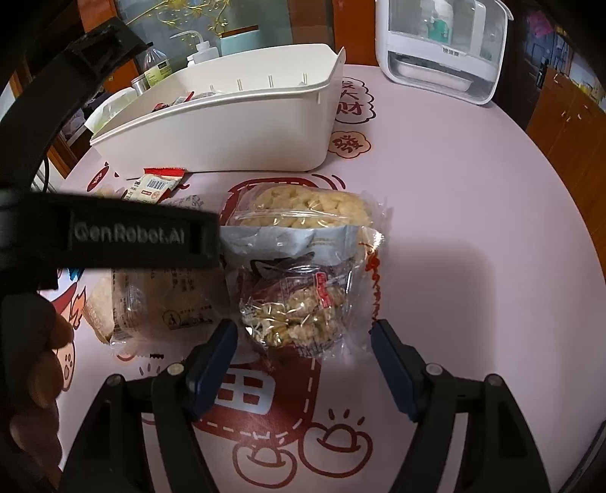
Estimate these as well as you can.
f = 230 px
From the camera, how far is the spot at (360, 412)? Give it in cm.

It's roughly 11.1 centimeters from the lens.

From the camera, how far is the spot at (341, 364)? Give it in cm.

It's roughly 12.6 centimeters from the lens.

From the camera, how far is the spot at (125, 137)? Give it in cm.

It's roughly 17.0 centimeters from the lens.

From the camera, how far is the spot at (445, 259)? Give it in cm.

It's roughly 15.2 centimeters from the lens.

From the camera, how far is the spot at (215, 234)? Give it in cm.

It's roughly 7.9 centimeters from the lens.

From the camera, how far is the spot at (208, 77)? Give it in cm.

It's roughly 29.9 centimeters from the lens.

